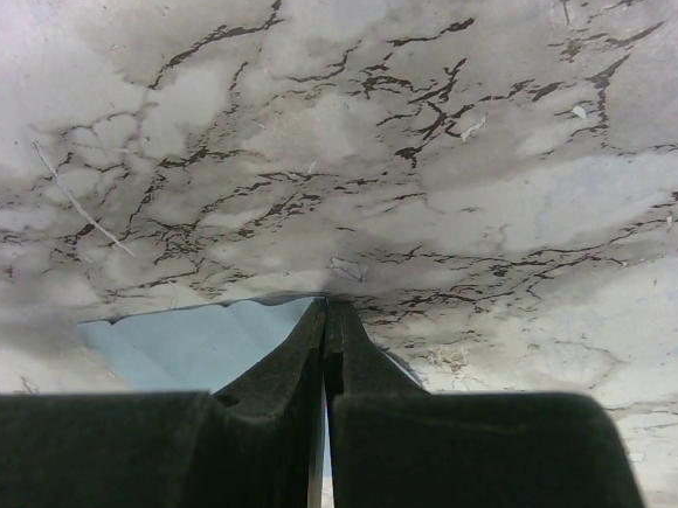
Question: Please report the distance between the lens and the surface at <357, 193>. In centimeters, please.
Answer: 12 cm.

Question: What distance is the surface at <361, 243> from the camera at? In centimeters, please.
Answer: 13 cm.

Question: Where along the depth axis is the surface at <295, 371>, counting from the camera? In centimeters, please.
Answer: 9 cm.

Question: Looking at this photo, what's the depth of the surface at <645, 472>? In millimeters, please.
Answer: 180 mm.

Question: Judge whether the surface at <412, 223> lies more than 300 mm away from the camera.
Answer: No.

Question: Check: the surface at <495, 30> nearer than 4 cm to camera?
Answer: No.

